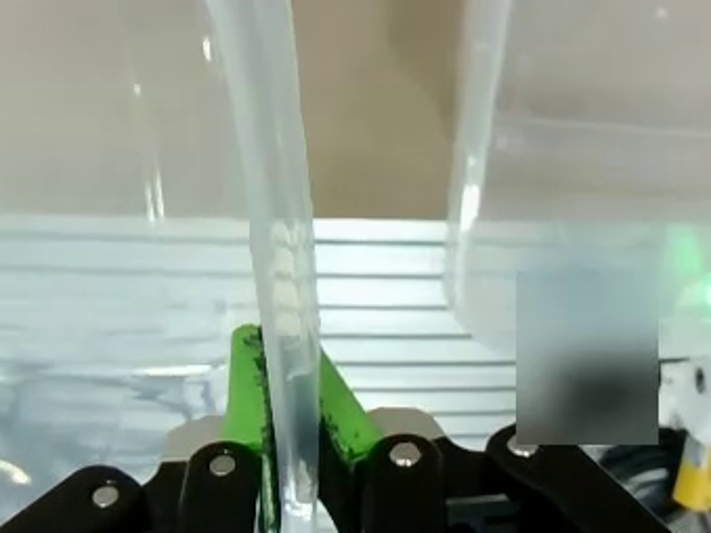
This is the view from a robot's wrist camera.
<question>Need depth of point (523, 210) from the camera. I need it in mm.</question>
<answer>I'd estimate 361 millimeters.</answer>
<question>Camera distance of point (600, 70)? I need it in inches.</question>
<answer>Point (600, 70) sits about 12.6 inches away.</answer>
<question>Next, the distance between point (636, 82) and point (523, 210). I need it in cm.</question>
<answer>They're about 8.2 centimeters apart.</answer>
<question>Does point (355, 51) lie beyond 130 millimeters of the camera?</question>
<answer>Yes</answer>
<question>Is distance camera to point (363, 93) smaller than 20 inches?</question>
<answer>Yes</answer>
